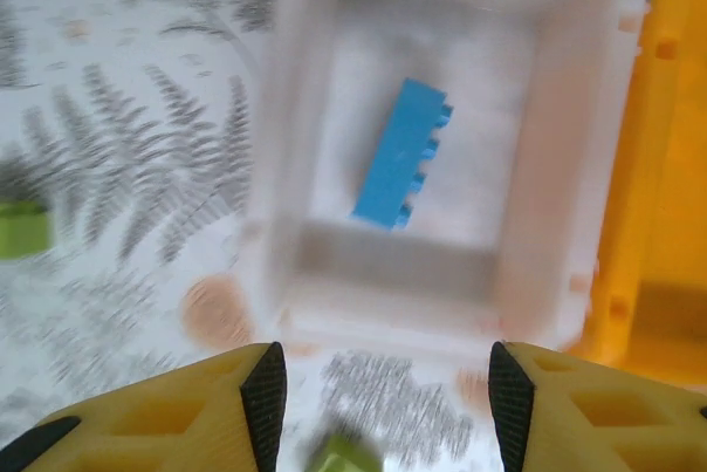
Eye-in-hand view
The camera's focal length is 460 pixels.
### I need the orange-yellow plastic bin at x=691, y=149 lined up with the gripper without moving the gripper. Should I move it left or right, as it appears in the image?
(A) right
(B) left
B

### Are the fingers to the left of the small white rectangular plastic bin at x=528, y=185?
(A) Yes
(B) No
A

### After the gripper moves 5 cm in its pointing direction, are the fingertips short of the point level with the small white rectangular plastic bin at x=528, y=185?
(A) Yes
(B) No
A

